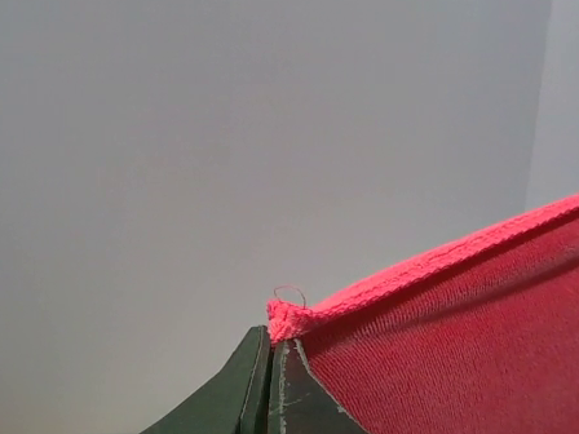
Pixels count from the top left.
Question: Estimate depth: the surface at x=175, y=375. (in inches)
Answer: approx. 31.4 in

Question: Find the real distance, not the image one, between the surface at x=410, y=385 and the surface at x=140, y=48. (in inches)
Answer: approx. 21.7 in

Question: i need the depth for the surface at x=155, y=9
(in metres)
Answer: approx. 0.591 m

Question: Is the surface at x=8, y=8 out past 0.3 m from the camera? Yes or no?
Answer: yes

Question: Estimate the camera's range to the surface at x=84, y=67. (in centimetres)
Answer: approx. 58.0 cm

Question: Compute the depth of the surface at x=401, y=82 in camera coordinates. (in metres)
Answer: approx. 0.782 m

